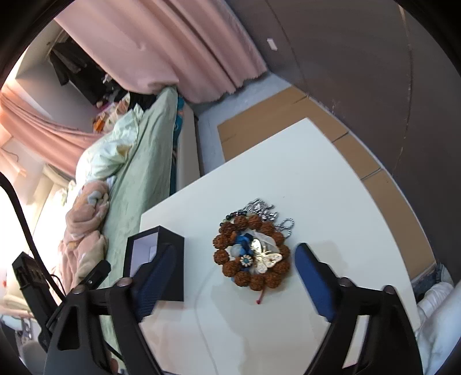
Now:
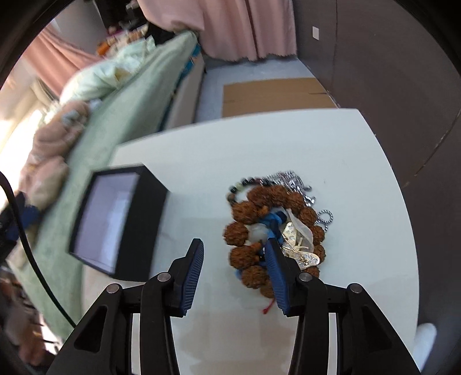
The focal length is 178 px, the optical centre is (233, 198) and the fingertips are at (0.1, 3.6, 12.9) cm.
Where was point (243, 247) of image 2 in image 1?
[228, 262]
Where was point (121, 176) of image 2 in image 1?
[147, 236]
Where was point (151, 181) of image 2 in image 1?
[167, 234]
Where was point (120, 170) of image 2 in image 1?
[147, 231]
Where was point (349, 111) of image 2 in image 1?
[302, 123]
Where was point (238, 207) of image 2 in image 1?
[215, 240]
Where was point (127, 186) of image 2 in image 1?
[154, 241]
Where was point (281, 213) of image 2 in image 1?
[247, 234]
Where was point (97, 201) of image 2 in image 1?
[136, 258]
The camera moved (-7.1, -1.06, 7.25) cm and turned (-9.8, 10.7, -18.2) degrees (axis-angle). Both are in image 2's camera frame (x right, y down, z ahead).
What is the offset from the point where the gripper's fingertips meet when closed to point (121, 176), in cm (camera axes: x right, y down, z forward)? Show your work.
Match in image 1: (147, 236)
Lens distortion: too large to triangulate
Estimated depth ≈ 18.8 cm
Right of the camera ≈ -13.8 cm
Down from the camera ≈ -2.7 cm
From the fingertips = (right, down, depth) - fingertips = (-13.8, -2.7, 18.8) - (0.1, 3.6, 12.9) = (-13.9, -6.3, 5.9) cm
Between the fingers? no
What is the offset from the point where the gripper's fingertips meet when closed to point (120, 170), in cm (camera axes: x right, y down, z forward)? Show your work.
Match in image 1: (147, 231)
Lens distortion: too large to triangulate
Estimated depth ≈ 17.9 cm
Right of the camera ≈ -13.4 cm
Down from the camera ≈ -3.3 cm
From the fingertips = (right, down, depth) - fingertips = (-13.4, -3.3, 17.9) - (0.1, 3.6, 12.9) = (-13.5, -6.9, 5.0) cm
Between the fingers? no
